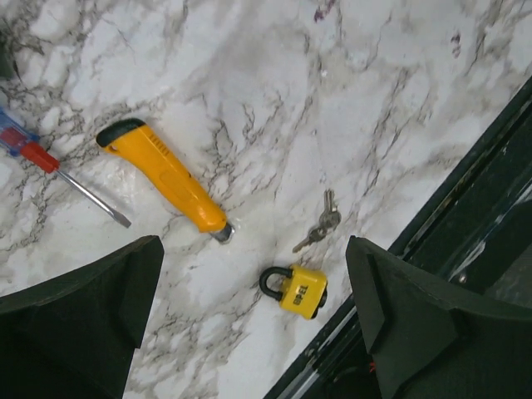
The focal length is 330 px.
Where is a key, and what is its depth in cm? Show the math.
Location: (331, 218)
Opposite edges: (330, 189), (330, 229)
Apparent size = 229 - 189 = 40 px
Actual size ≈ 4.1 cm
Distance = focal length · actual size / apparent size = 330 · 4.1 / 40 = 33.8 cm
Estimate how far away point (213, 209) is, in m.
0.291
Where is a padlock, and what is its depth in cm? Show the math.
Location: (302, 295)
Opposite edges: (262, 272), (325, 300)
Apparent size = √((325 - 262)² + (300 - 272)²) = 69 px
Actual size ≈ 6.9 cm
Distance = focal length · actual size / apparent size = 330 · 6.9 / 69 = 33.0 cm
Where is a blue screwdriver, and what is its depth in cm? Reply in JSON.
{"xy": [21, 141], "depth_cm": 24.4}
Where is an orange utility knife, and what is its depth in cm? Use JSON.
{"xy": [128, 139], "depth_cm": 25.3}
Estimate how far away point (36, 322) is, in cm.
6.9
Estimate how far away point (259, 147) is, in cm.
29.8
